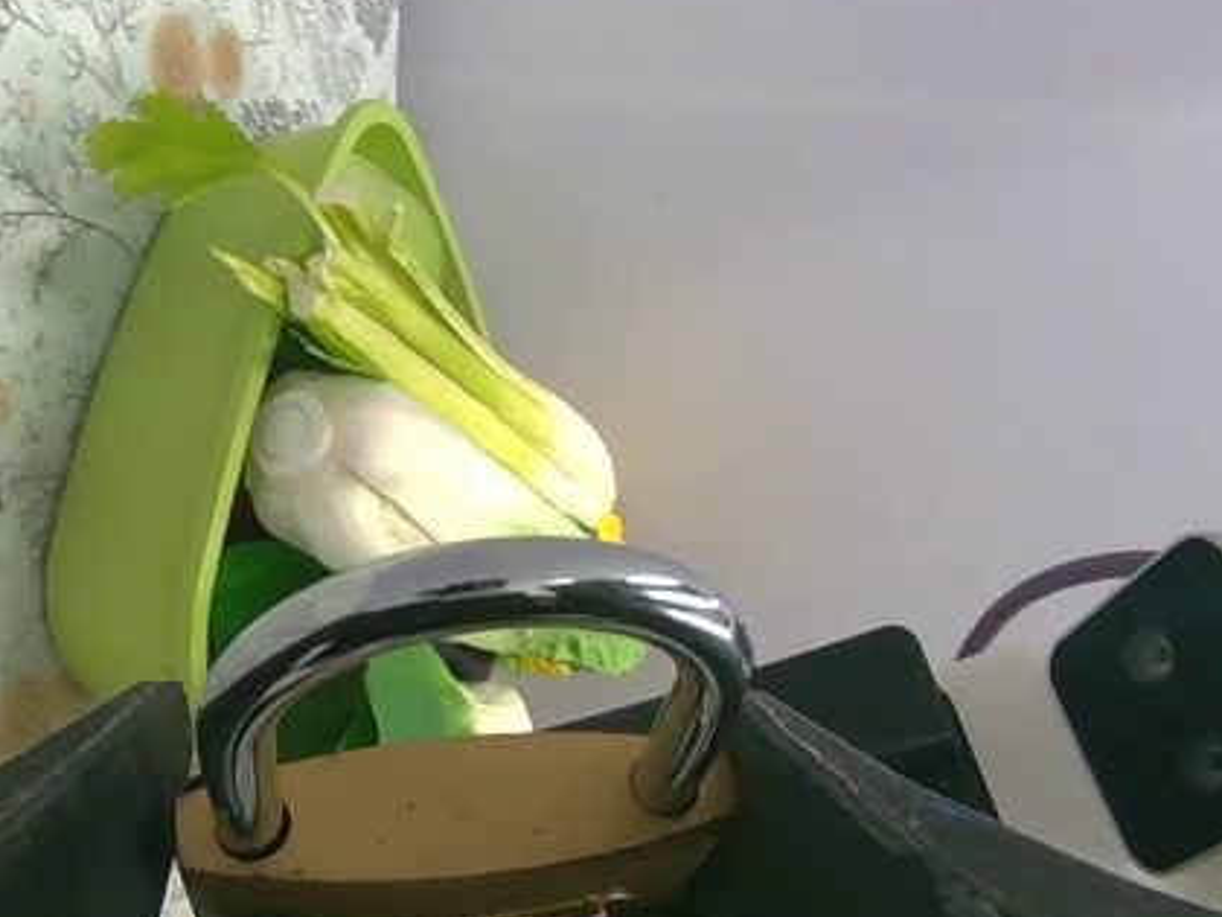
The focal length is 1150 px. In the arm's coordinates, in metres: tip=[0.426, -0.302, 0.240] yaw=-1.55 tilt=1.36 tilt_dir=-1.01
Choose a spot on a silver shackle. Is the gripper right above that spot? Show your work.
Silver shackle: pixel (472, 589)
Going straight down, the gripper lands at: (452, 713)
Error right in the picture ≈ -0.042 m
Error up in the picture ≈ 0.034 m
Picture right, in the arm's axes = (cos(yaw), sin(yaw)) = (cos(-1.55), sin(-1.55)) = (0.021, -1.000)
Picture up, in the arm's axes = (-sin(yaw), cos(yaw)) = (1.000, 0.021)
Move = error right * picture right + error up * picture up = -0.042 * (0.021, -1.000) + 0.034 * (1.000, 0.021) = (0.033, 0.043) m
New position = tip + move = (0.426, -0.302) + (0.033, 0.043) = (0.459, -0.259) m
Length of the move = sqrt(0.033^2 + 0.043^2) = 0.054 m
Lined up (within 0.02 m)? 0.054 >= 0.02, so no
